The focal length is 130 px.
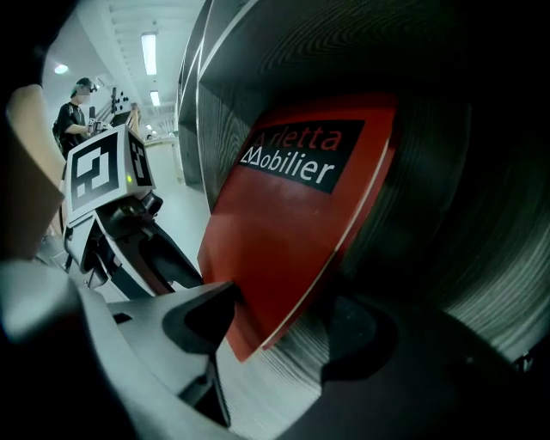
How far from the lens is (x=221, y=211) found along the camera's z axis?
0.15m

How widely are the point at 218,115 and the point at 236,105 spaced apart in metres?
0.03

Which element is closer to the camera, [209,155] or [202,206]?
[209,155]

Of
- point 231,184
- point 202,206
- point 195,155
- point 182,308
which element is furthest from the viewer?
point 195,155

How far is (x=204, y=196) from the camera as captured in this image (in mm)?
499

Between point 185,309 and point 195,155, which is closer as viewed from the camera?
point 185,309

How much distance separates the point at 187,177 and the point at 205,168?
0.65 m

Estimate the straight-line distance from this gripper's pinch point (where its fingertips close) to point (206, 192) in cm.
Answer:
14.5

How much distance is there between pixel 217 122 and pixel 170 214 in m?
0.37

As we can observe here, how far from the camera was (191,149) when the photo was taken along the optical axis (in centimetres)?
56.8

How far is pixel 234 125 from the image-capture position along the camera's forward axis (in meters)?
0.15

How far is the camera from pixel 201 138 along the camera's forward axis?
0.13 m

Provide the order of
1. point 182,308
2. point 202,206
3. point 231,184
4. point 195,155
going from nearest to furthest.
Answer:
point 182,308
point 231,184
point 202,206
point 195,155

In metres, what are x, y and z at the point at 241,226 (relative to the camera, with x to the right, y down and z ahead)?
(-0.031, 0.005, 0.109)

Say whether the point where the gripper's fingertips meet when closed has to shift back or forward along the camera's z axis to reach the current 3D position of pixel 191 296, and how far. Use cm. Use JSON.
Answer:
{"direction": "back", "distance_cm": 5.0}

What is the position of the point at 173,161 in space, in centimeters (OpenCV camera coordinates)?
(-99.2, -56.7, 98.8)

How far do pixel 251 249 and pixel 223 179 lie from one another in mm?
131

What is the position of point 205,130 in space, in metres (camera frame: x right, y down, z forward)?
(-0.088, -0.112, 0.131)

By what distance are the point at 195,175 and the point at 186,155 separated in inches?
4.94

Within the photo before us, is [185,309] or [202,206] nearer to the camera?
[185,309]

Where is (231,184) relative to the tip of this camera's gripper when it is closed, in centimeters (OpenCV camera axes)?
(-4.8, -9.6, 4.3)

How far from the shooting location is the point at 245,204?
0.372 ft

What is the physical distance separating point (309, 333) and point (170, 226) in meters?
0.40

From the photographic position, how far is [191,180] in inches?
25.37

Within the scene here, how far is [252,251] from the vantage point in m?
0.09

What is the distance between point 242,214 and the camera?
11.2 centimetres
